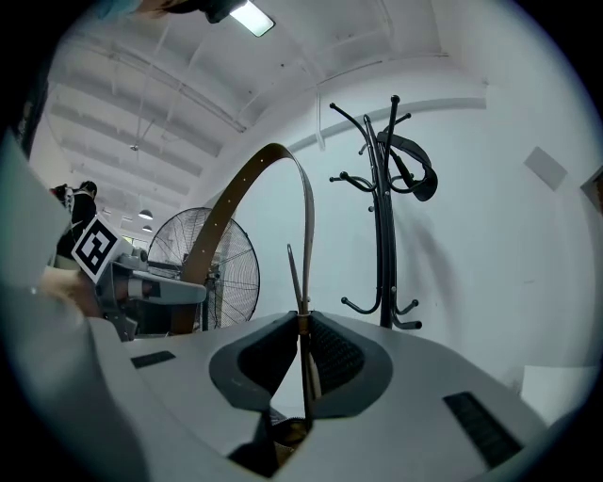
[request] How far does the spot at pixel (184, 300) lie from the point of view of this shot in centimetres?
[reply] About 13.5 cm.
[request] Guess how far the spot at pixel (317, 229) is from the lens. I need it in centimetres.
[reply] About 80.2 cm.
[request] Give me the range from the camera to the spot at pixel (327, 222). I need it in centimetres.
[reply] About 77.7 cm.
